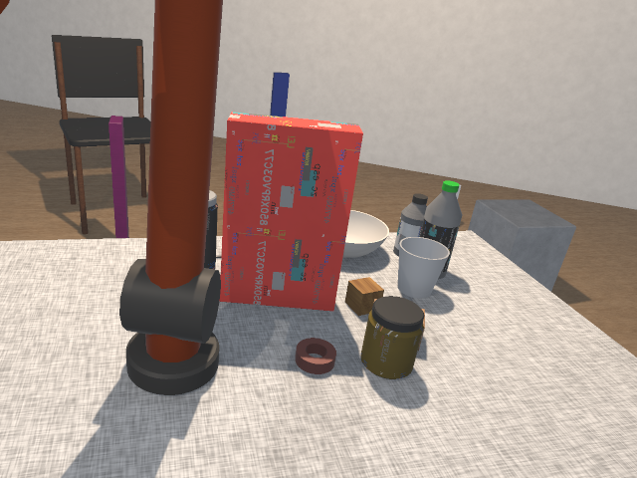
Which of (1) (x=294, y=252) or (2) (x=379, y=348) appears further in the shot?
(1) (x=294, y=252)

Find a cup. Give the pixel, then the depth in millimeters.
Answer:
[420, 269], 895 millimeters

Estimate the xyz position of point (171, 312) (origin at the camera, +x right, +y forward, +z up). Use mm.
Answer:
(-179, 588, -89)

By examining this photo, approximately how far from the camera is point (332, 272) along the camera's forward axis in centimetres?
82.1

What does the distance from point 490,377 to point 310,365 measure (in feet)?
0.895

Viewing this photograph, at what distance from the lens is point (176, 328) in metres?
0.596

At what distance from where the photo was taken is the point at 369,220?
1114mm

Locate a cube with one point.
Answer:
(362, 295)

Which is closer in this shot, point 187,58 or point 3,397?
point 187,58

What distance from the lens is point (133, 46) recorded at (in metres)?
2.415

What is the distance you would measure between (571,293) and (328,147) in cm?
205.7

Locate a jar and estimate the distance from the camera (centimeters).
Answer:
(392, 337), 68.0 centimeters

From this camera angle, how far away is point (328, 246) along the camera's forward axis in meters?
0.799

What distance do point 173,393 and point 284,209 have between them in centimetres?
31.3

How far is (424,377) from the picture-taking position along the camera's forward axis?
0.732m

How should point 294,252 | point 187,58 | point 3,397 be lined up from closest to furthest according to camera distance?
point 187,58 < point 3,397 < point 294,252

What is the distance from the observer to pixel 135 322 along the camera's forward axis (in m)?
0.597

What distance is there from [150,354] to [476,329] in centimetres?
54.0

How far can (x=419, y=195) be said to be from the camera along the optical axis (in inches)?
41.04

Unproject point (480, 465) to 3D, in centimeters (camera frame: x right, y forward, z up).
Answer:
(19.2, 60.3, -27.0)
